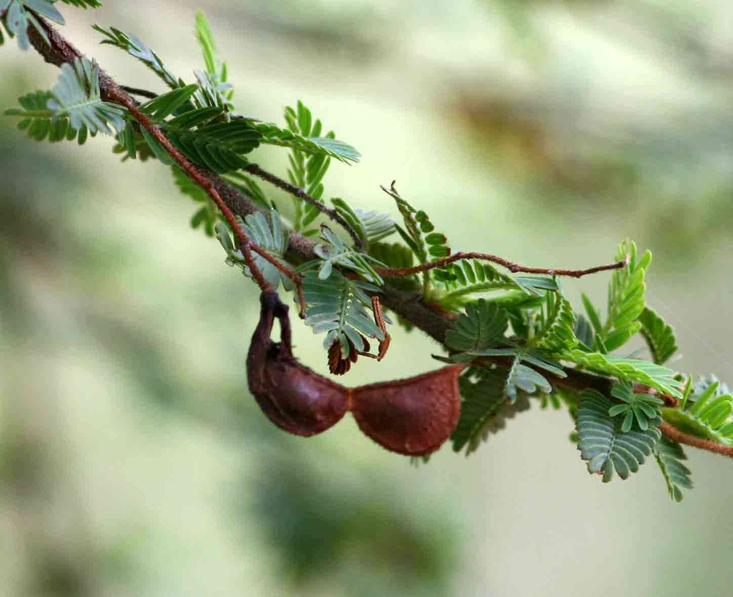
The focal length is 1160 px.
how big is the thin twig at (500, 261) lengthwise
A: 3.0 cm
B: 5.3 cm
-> A
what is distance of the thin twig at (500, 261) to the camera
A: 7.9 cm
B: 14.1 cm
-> B
